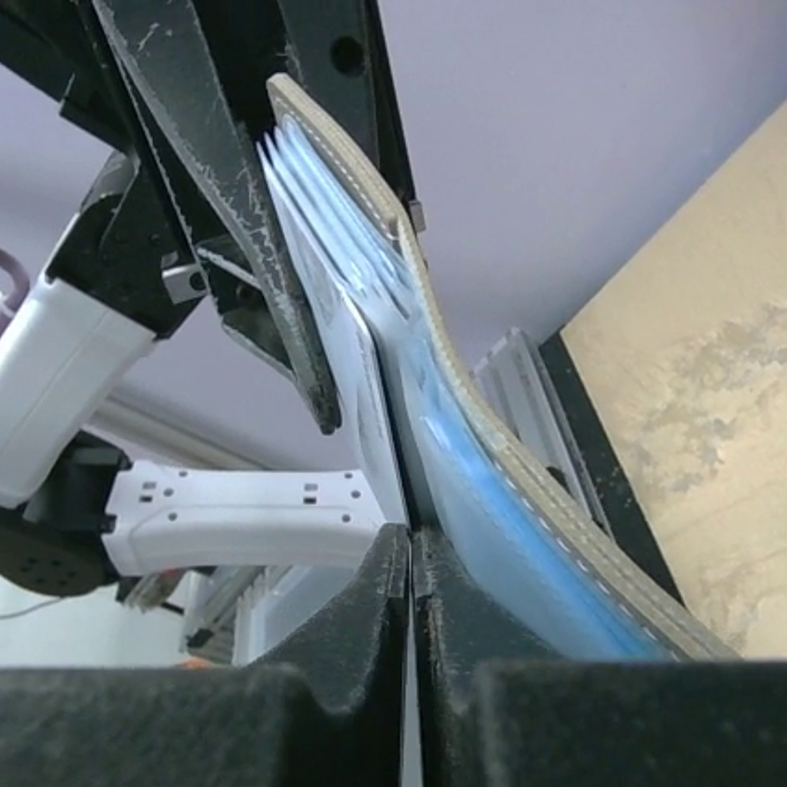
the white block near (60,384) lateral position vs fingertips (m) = 0.171 to the left
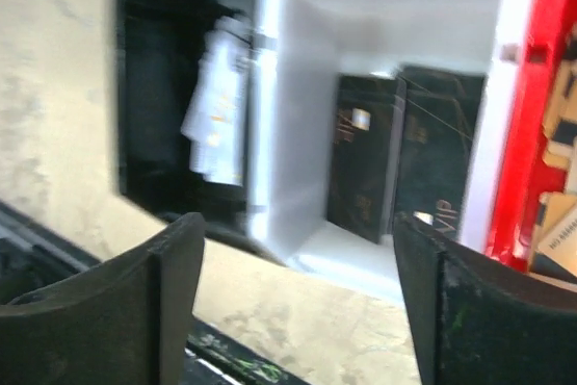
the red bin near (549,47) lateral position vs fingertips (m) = 0.091 to the right
